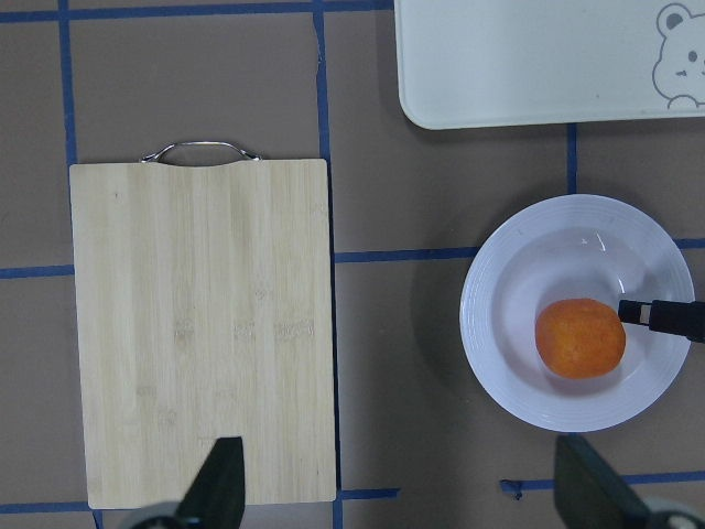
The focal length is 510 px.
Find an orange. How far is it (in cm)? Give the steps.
Pixel: (581, 338)
Opposite edges: (580, 299), (580, 378)
Apparent size = 378 - 299 = 79 px
Physical size ~ 7.0 cm
Depth = focal length * physical size / apparent size = 510 * 7.0 / 79 = 45.2 cm
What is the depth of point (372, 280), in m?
0.501
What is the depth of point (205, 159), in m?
0.489
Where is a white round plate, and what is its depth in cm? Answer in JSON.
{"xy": [593, 247], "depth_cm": 48.7}
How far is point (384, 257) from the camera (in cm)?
50.0
